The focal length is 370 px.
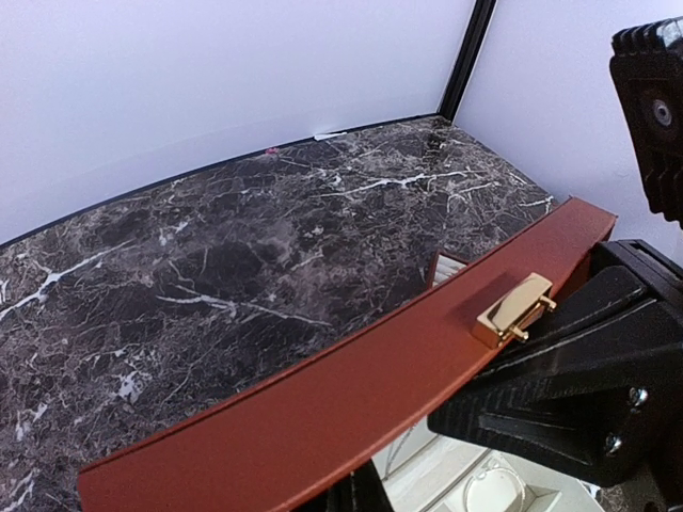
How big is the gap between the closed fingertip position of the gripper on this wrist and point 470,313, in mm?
54

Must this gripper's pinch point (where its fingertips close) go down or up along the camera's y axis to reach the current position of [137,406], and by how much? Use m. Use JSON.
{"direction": "down", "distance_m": 0.068}

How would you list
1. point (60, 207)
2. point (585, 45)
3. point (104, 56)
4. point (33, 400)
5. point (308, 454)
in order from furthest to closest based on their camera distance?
1. point (585, 45)
2. point (60, 207)
3. point (104, 56)
4. point (33, 400)
5. point (308, 454)

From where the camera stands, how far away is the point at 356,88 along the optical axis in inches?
22.77

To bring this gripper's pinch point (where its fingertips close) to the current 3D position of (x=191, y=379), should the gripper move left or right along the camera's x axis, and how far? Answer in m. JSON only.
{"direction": "left", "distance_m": 0.121}

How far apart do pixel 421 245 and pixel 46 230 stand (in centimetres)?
46.4

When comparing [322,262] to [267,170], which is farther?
[267,170]

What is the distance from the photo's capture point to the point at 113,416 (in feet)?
0.798

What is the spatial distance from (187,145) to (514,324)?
473 millimetres

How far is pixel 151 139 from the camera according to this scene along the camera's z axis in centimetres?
41.2

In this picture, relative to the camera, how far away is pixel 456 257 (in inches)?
17.05

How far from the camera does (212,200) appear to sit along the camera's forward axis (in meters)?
0.431

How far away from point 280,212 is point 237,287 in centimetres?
12.0

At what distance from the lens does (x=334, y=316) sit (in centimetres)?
35.0

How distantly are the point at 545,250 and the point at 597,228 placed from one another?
0.143 ft

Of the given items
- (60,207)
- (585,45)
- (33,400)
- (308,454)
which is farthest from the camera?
(585,45)

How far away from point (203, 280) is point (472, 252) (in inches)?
12.73

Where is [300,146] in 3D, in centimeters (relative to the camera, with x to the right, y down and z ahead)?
(-4.9, -16.9, 54.2)

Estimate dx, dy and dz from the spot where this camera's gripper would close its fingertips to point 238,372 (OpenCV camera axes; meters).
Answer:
(-0.082, 0.044, 0.202)

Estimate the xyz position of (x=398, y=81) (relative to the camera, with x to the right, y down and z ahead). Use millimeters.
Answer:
(124, -332, 630)

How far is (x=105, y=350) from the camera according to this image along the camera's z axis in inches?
10.99

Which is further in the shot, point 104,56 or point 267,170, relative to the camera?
point 267,170

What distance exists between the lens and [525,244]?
13.2 cm

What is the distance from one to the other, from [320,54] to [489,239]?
0.361 m

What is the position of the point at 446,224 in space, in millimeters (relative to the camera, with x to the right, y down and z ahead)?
(152, -44, 473)

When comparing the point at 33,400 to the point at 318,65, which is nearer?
the point at 33,400

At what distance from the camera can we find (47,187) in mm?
349
